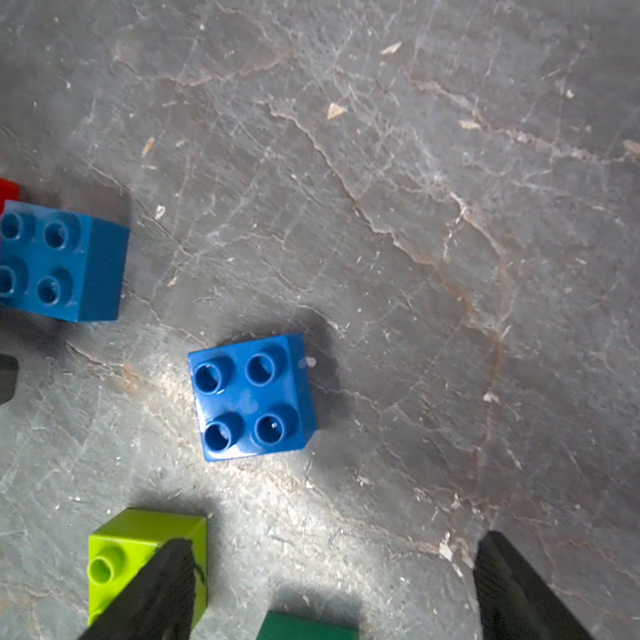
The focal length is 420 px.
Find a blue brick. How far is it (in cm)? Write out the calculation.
Pixel: (60, 269)
Opposite edges: (48, 315), (68, 211)
Apparent size = √((68 − 48)² + (315 − 211)²) = 106 px
Actual size ≈ 3.2 cm
Depth = focal length × actual size ÷ apparent size = 420 × 3.2 ÷ 106 = 12.7 cm
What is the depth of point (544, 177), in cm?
12.7
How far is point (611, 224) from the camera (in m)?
0.12
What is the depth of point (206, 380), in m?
0.13
